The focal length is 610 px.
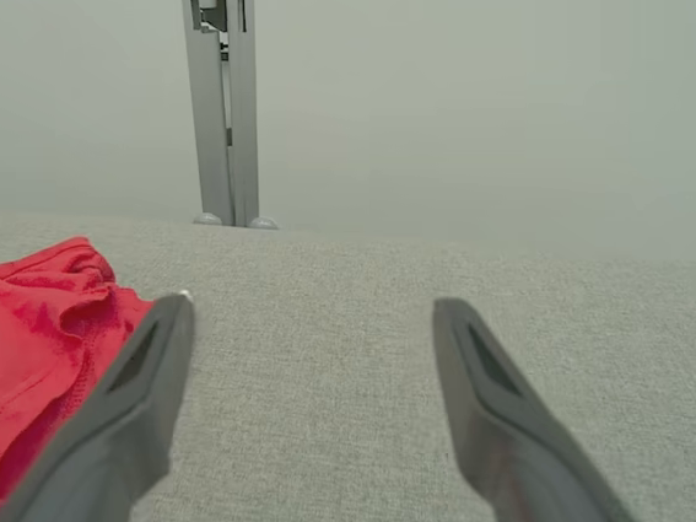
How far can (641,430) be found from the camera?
0.944 feet

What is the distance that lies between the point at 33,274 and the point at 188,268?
108 millimetres

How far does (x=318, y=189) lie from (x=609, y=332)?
452mm

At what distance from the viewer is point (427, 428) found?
0.275 meters

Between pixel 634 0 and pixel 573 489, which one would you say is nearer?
pixel 573 489

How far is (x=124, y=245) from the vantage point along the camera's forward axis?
41.9cm

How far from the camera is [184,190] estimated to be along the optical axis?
759 millimetres

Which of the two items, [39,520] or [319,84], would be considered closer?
[39,520]

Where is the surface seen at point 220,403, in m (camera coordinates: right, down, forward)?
(-0.059, 0.066, 0.278)

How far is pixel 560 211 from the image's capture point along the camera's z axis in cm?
73.9

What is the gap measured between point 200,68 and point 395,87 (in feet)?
0.733

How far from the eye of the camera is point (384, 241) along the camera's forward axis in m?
0.446

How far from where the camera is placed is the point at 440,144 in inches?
27.98

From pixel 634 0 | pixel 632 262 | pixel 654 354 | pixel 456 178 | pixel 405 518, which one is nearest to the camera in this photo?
pixel 405 518

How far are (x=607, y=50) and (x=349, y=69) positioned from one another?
0.876ft

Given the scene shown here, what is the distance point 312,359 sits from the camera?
12.26 inches

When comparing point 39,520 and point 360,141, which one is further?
point 360,141

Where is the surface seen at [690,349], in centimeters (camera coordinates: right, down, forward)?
(18.6, 4.8, 34.9)

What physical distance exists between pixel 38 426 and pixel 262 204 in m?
0.565

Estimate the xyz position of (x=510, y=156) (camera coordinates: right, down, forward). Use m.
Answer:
(0.183, -0.119, 0.713)

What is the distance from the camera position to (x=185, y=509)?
0.229 meters

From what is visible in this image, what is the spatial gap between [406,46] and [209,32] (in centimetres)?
21.9

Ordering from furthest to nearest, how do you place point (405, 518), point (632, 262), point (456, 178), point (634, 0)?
point (456, 178)
point (634, 0)
point (632, 262)
point (405, 518)
